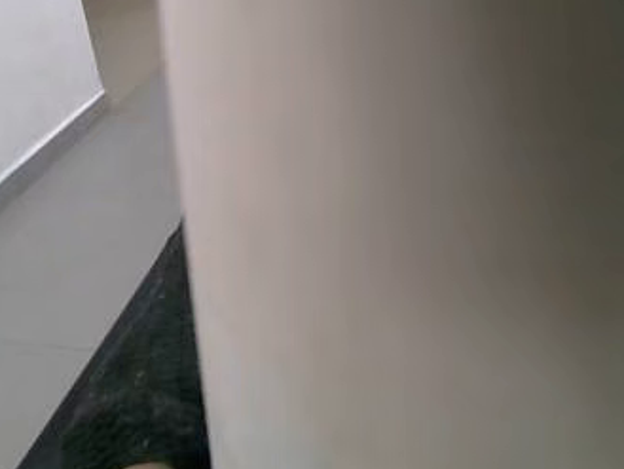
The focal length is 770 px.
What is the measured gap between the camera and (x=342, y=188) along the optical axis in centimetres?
5.7

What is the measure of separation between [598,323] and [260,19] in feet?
0.110

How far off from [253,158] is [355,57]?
0.012 meters

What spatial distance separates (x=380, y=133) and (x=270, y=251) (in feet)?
0.047

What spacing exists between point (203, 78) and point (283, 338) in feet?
0.074

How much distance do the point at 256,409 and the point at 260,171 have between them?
0.023m

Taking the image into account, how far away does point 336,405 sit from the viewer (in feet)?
0.217

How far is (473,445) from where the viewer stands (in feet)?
0.211

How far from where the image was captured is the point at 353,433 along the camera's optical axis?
2.64 inches

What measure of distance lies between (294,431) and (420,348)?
1.5cm

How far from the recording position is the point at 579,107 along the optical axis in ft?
0.163

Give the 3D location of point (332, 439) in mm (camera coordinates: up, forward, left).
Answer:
(-17, 68, -2)

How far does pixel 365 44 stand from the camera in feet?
0.169

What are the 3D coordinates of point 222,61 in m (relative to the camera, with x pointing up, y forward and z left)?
(0.013, 0.058, 0.007)

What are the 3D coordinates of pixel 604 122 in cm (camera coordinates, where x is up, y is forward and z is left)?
(0.7, 5.0, -2.0)

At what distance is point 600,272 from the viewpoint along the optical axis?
0.055 m

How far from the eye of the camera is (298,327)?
0.209 feet

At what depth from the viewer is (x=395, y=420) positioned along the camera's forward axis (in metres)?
0.065
